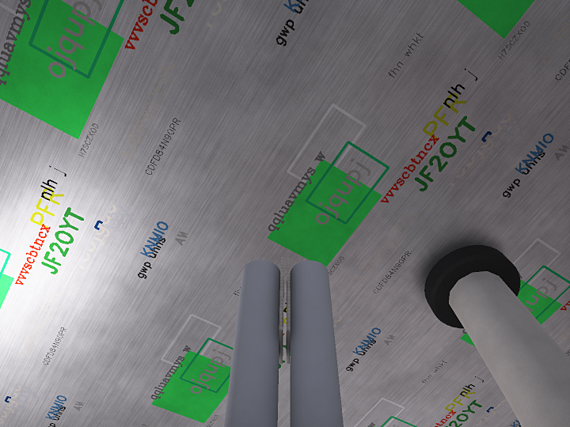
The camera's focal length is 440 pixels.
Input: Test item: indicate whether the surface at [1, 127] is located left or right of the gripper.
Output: For the surface at [1, 127], it's left.
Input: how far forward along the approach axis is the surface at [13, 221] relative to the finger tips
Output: That'd be 8.4in.
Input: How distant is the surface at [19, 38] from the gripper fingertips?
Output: Approximately 12.4in.
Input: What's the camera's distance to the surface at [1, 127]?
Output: I'd say 13.9in.
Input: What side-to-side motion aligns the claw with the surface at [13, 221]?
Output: About 9.5in left, I think.
